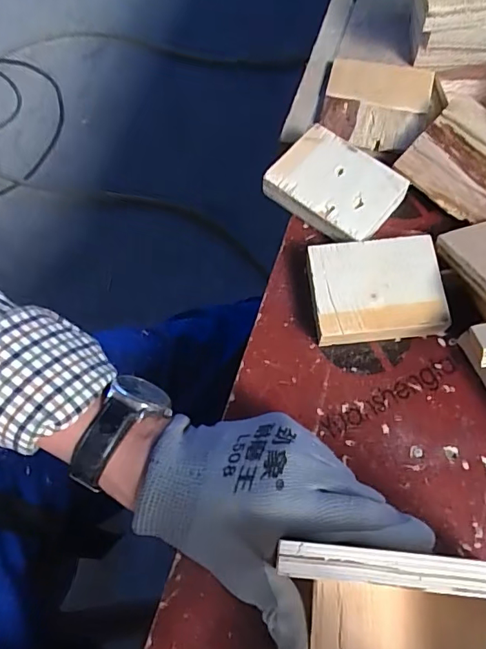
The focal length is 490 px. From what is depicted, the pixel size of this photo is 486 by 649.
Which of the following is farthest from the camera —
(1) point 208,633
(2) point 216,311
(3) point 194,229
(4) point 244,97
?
(4) point 244,97

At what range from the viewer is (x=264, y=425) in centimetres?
28.2

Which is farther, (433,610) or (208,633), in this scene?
(208,633)

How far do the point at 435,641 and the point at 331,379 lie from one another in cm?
16.5

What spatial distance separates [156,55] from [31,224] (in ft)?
1.596

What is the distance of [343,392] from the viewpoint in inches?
13.15

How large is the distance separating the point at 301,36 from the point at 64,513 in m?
0.924

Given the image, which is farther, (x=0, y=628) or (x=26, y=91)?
(x=26, y=91)

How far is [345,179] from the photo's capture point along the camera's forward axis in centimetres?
38.2

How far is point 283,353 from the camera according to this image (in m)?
0.348

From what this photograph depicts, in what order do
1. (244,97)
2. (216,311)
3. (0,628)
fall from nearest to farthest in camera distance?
1. (0,628)
2. (216,311)
3. (244,97)

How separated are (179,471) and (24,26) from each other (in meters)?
1.326

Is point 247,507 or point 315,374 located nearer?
point 247,507

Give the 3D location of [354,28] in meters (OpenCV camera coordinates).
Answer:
(0.103, -0.271, 0.468)

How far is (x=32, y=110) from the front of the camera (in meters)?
1.169

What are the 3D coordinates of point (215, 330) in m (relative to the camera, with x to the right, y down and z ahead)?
(-0.027, 0.007, 0.488)

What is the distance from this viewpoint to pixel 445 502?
0.990ft

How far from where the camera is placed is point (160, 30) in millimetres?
1153

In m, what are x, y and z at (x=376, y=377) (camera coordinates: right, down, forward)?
(0.094, 0.037, 0.338)

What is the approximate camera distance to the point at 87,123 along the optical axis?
1186mm

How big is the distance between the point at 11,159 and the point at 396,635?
121.3 centimetres

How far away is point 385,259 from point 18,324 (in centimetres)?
24.1

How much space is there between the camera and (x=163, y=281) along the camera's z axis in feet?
3.859
